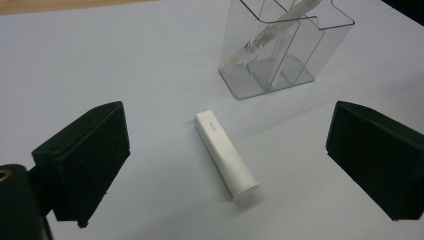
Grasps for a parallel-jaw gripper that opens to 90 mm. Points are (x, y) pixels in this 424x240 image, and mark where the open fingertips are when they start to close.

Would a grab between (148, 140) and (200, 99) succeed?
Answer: No

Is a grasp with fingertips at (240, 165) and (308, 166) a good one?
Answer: No

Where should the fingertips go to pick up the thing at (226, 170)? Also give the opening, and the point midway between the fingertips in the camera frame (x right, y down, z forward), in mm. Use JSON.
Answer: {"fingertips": [[201, 162], [240, 147]], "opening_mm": 44, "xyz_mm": [9, 34, 213]}

